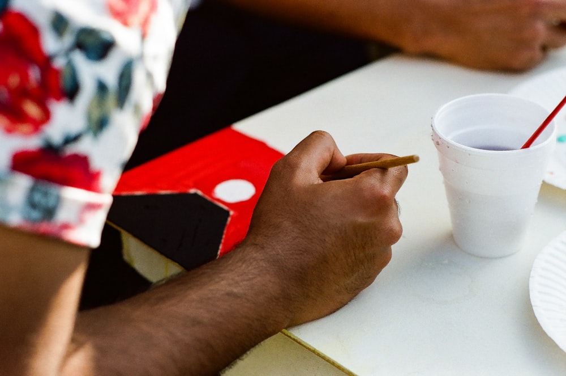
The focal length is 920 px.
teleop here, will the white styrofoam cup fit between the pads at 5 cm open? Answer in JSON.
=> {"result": false}
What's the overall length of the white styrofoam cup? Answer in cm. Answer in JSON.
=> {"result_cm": 10.3}
